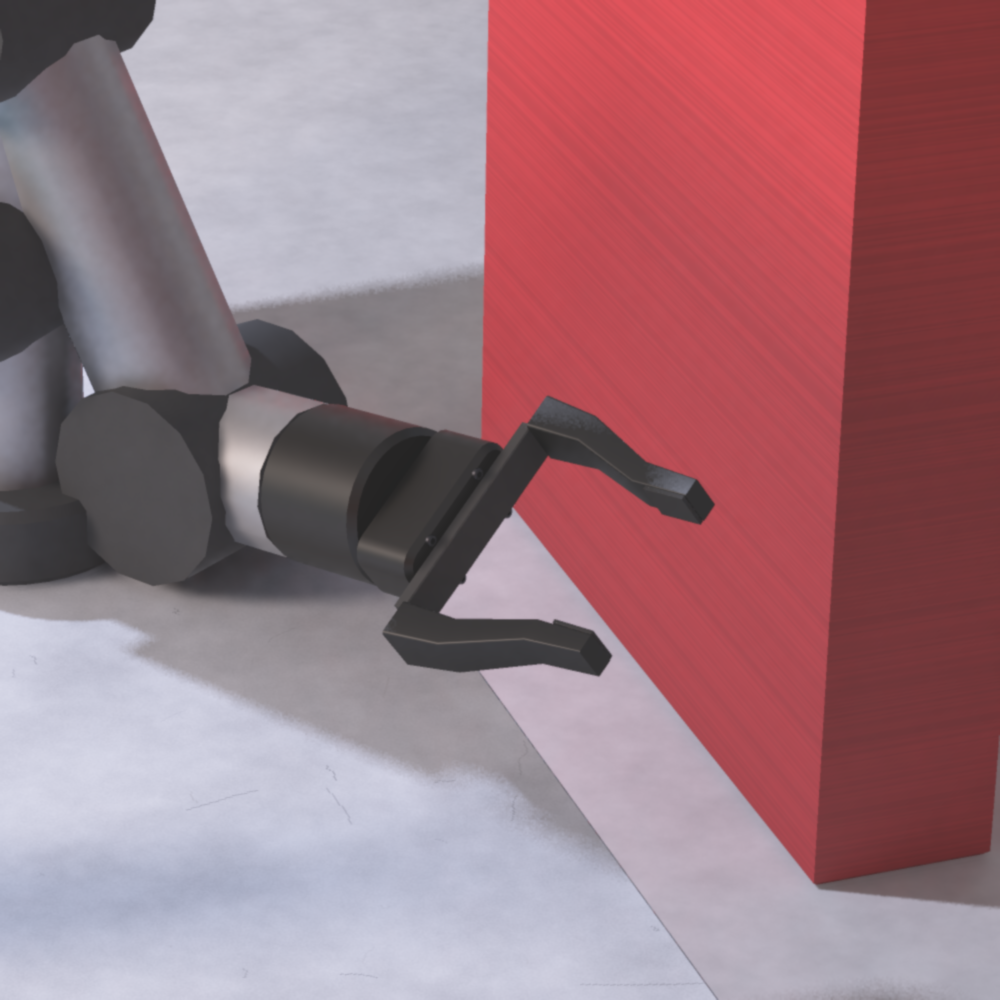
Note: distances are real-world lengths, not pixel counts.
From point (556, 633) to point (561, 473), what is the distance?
162.8 centimetres

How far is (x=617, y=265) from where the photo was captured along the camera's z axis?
303.7 cm

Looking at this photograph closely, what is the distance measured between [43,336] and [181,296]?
0.215 ft

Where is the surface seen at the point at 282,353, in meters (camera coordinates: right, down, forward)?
(-0.092, -0.062, 1.772)

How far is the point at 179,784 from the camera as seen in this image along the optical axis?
162.6 centimetres

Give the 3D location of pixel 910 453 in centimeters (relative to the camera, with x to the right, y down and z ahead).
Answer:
(26.6, -3.0, 271.9)

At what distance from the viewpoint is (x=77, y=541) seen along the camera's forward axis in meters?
1.768

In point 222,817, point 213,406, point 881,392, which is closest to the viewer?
point 222,817

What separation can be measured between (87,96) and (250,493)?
0.174 m

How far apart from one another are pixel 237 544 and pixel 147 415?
0.073 metres

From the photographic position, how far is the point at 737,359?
2.843m

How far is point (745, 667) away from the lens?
2.910 m

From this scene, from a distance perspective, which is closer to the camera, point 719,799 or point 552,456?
point 552,456

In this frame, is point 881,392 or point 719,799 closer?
point 881,392

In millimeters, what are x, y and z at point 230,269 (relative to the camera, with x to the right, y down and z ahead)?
(-242, -207, 3762)

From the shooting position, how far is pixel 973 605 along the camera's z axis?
2.790 m

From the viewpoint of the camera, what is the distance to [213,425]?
67.96 inches

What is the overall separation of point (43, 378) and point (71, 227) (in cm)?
8.0

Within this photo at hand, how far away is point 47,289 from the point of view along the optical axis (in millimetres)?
1721

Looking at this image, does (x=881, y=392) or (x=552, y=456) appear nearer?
(x=552, y=456)

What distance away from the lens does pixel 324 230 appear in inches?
151.35

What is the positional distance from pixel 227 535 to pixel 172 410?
2.28 inches

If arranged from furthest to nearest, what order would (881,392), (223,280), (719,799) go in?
(223,280) > (719,799) > (881,392)
